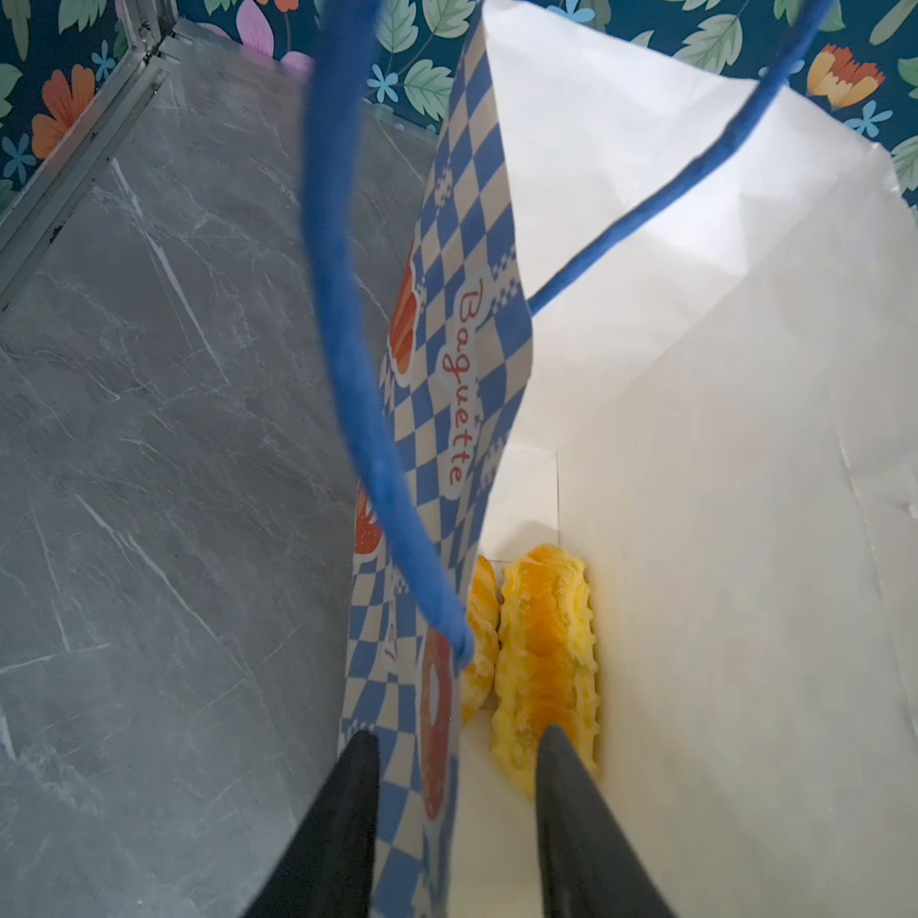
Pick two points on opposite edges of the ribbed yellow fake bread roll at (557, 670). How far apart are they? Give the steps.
Actual size ≈ 5.8 cm
Endpoints: (496, 670), (596, 670)
Size in the image = 596 − 496 = 100 px
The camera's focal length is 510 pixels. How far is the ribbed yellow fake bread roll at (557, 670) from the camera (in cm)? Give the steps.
Depth = focal length × actual size ÷ size in the image = 510 × 5.8 ÷ 100 = 29.6 cm
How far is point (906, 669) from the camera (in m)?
0.151
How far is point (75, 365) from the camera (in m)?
0.349
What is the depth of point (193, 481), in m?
0.344
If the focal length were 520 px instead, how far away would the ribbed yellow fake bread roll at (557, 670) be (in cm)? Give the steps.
Depth = focal length × actual size ÷ size in the image = 520 × 5.8 ÷ 100 = 30.2 cm
